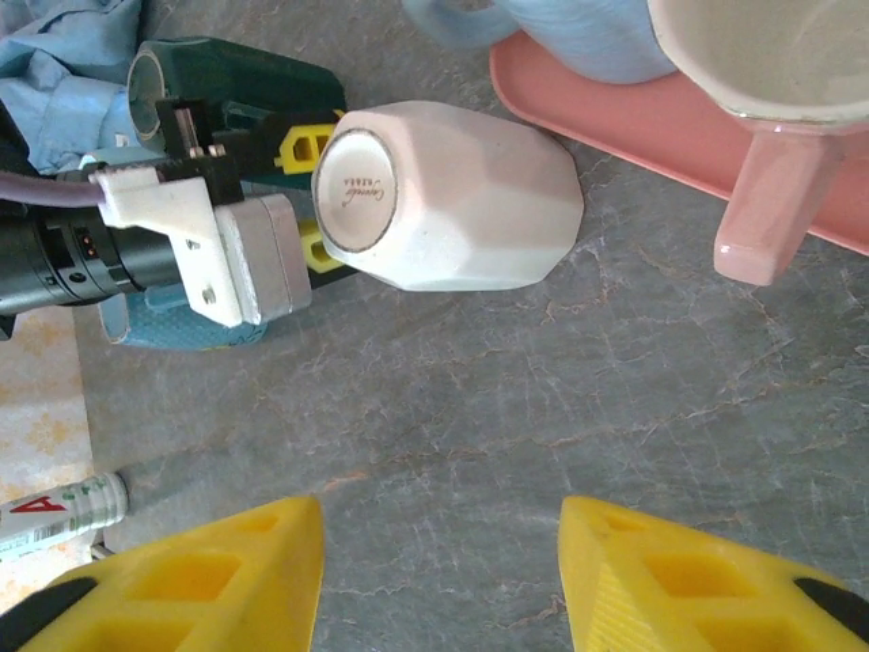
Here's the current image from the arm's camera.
Input: Would a 300mm advance of the TCP along its approach vector fall short of the white china mug at (462,189)? True or false?
Output: False.
Input: Would a 400mm advance of the TCP along its approach vector fall short of the pink plastic tray at (638,117)? True or false?
Output: False.
Input: How far is the pink plastic tray at (638,117) displaced sideways from the gripper fingers in mm?
Output: Right 87mm.
